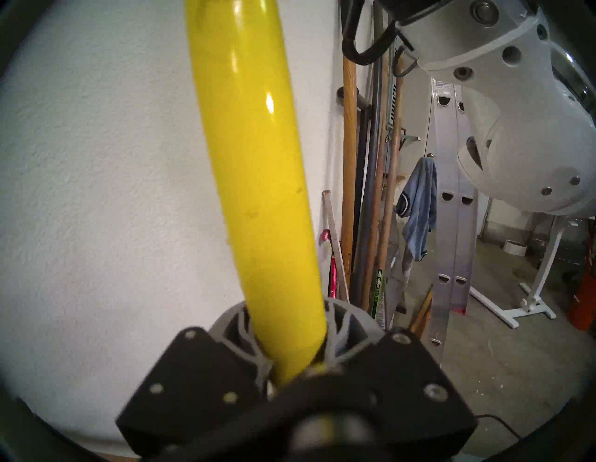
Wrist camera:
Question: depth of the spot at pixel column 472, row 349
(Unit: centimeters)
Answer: about 96 centimeters

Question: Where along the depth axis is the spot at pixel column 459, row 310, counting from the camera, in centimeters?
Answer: about 78 centimeters

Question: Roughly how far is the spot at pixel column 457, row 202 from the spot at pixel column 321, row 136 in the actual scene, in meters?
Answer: about 0.50 meters

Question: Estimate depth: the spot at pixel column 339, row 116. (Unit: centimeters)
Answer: about 66 centimeters

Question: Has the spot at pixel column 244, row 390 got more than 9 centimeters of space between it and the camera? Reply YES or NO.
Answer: NO

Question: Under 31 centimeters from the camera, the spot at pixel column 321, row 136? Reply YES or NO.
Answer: NO

